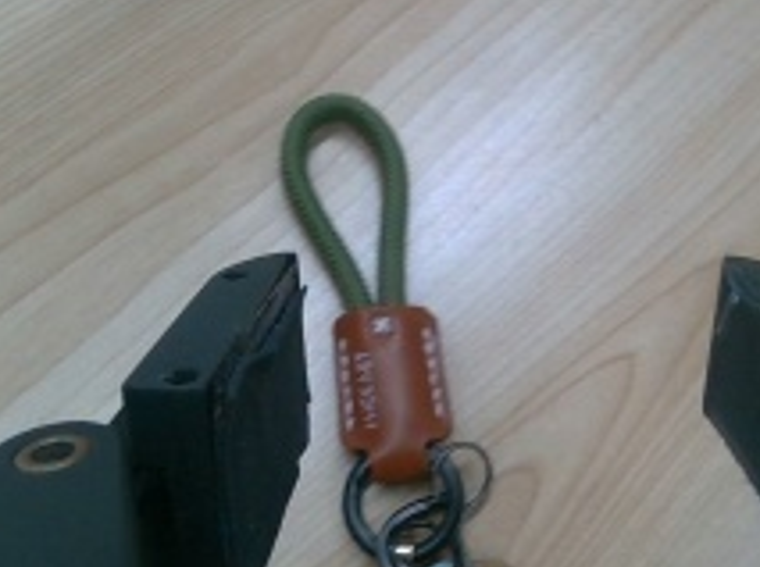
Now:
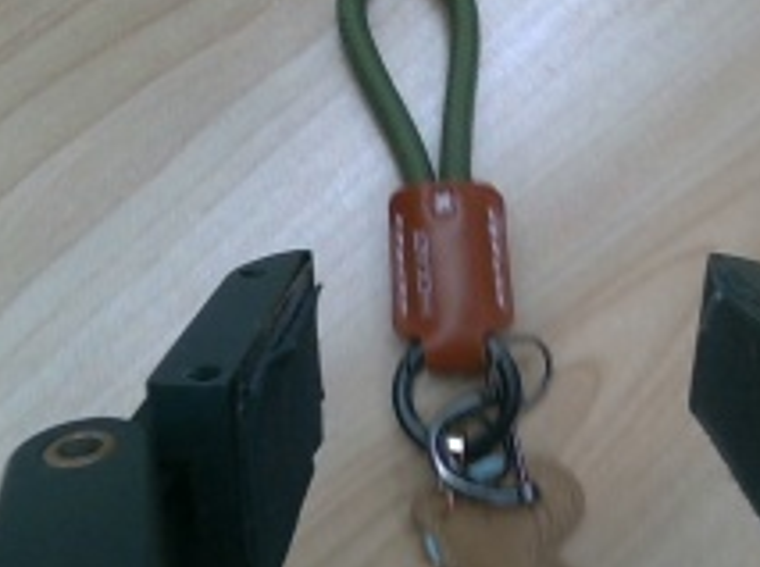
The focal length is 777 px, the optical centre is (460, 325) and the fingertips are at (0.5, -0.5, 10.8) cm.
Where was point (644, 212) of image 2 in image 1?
[566, 325]
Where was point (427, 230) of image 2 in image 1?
[369, 351]
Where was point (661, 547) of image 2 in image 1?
out of view
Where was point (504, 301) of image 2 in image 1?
[443, 411]
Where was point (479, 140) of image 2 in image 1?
[413, 269]
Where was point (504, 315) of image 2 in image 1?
[444, 424]
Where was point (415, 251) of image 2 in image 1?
[358, 370]
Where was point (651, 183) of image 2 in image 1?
[570, 299]
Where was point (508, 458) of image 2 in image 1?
[456, 560]
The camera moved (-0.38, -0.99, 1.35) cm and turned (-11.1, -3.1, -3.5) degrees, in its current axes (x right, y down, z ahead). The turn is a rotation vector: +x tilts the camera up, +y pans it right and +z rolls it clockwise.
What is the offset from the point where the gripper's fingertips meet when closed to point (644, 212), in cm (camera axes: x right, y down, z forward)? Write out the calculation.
Match in image 1: (566, 325)
Lens distortion: small
Corrected for the turn = (566, 325) rotated by (11.1, 3.1, 3.5) degrees = (616, 180)
Parallax in y = 180 - 212 = -32 px
Pixels from centre = 180 - 325 = -145 px
Depth = (focal length · move down - pixels from centre · move ahead) / parallax = (777 · (-0.99) - (-145) · 1.35) / (-32) = (-769.23 - (-195.75)) / (-32) = -573.48 / (-32) = 17.9 cm
Right of the camera = (x - centre x) · depth / focal length = (644 - 460) · 17.9 / 777 = 4.2 cm
Down from the camera = (y - centre y) · depth / focal length = (212 - 325) · 17.9 / 777 = -2.6 cm
From the fingertips = (right, down, depth) - fingertips = (4.2, -2.6, 17.9) - (0.5, -0.5, 10.8) = (3.7, -2.1, 7.1) cm
Between the fingers? no
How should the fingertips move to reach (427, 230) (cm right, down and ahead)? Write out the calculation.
Match in image 1: (369, 351)
Lens distortion: small
Corrected for the turn = (369, 351) rotated by (11.1, 3.1, 3.5) degrees = (414, 195)
Parallax in y = 195 - 230 = -35 px
Pixels from centre = 195 - 325 = -130 px
Depth = (focal length · move down - pixels from centre · move ahead) / parallax = (777 · (-0.99) - (-130) · 1.35) / (-35) = (-769.23 - (-175.5)) / (-35) = -593.73 / (-35) = 17.0 cm
Right of the camera = (x - centre x) · depth / focal length = (427 - 460) · 17.0 / 777 = -0.7 cm
Down from the camera = (y - centre y) · depth / focal length = (230 - 325) · 17.0 / 777 = -2.1 cm
From the fingertips = (right, down, depth) - fingertips = (-0.7, -2.1, 17.0) - (0.5, -0.5, 10.8) = (-1.2, -1.6, 6.2) cm
Between the fingers? no
